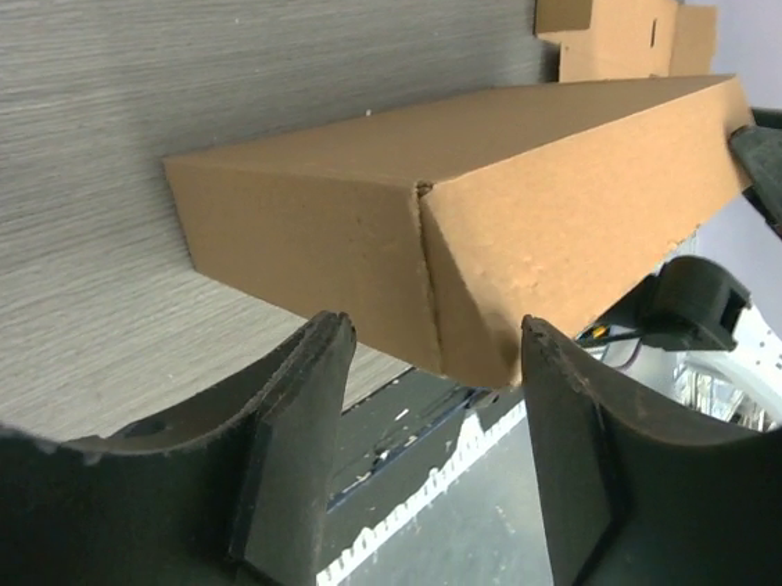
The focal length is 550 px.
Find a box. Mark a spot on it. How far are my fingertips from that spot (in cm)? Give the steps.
Where the fingertips would meet: at (432, 323), depth: about 14.9 cm
Box: at (438, 222), depth: about 14.4 cm
Forward = object depth - fingertip depth = 14.4 - 14.9 = -0.5 cm
Right of the fingertips: about 0.2 cm
Down from the fingertips: about -2.7 cm
Distance = sqrt(forward^2 + right^2 + down^2) = sqrt((-0.5)^2 + 0.2^2 + (-2.7)^2) = 2.8 cm
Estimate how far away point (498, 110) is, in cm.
28.8
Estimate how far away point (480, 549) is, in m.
0.527
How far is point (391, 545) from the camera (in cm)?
42.9
